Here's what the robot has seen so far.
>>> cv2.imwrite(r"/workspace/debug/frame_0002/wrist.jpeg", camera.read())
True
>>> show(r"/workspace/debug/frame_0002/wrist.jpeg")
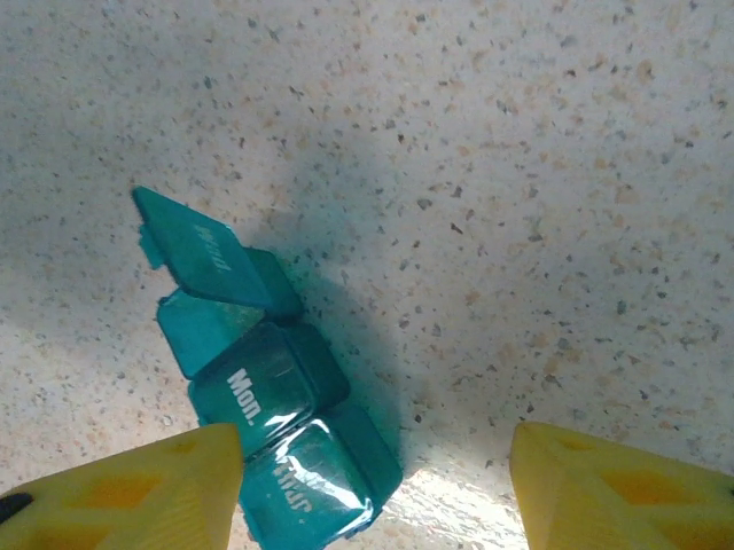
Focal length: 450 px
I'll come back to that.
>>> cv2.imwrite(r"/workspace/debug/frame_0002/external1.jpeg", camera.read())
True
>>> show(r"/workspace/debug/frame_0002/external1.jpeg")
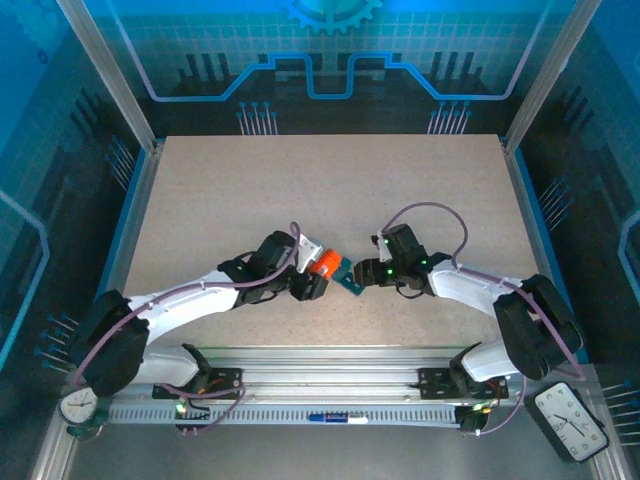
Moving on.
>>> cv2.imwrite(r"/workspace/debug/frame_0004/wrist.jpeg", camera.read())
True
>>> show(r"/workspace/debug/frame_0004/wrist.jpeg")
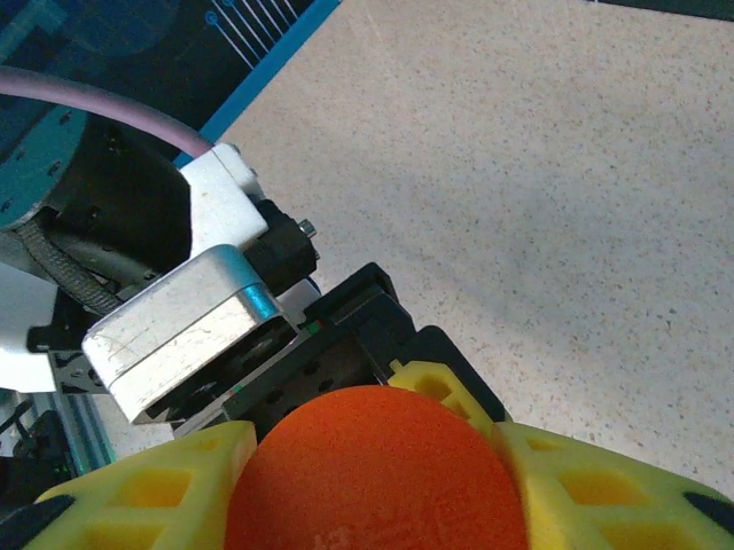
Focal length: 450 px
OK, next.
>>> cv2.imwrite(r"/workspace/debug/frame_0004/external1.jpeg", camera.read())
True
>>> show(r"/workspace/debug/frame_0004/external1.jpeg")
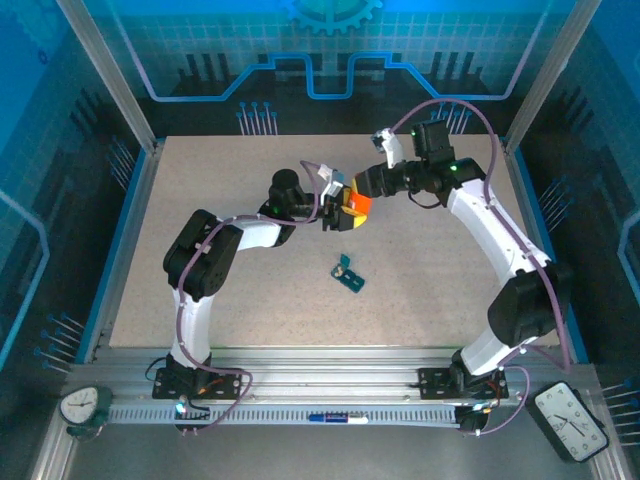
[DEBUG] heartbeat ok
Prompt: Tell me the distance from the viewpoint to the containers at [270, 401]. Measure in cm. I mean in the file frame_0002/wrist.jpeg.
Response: The depth is 12.0 centimetres.

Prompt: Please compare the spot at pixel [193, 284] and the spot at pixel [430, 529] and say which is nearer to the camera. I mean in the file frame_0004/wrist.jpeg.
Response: The spot at pixel [430, 529] is nearer.

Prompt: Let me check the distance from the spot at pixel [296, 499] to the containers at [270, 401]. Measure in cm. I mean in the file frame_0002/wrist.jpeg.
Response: Around 2.6 centimetres, point to point.

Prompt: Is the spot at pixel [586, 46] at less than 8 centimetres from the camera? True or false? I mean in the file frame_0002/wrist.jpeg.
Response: false

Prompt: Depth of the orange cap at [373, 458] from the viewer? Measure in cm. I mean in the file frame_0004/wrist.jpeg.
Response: 7.2 centimetres or so.

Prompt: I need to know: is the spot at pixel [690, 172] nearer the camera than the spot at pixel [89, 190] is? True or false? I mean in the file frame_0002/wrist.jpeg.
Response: true

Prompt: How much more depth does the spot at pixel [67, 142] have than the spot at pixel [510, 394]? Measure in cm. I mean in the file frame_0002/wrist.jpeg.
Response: Around 8.3 centimetres, I think.

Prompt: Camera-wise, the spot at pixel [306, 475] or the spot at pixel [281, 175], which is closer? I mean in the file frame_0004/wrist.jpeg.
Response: The spot at pixel [306, 475] is closest.

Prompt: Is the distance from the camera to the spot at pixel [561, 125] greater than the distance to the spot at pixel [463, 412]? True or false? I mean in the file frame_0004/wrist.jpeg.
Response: true

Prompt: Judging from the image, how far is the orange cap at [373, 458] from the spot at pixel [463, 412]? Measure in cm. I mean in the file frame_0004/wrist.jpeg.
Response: Roughly 8.0 centimetres.

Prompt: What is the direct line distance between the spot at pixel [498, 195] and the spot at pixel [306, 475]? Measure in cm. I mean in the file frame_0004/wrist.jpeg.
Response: approx 38.5 centimetres

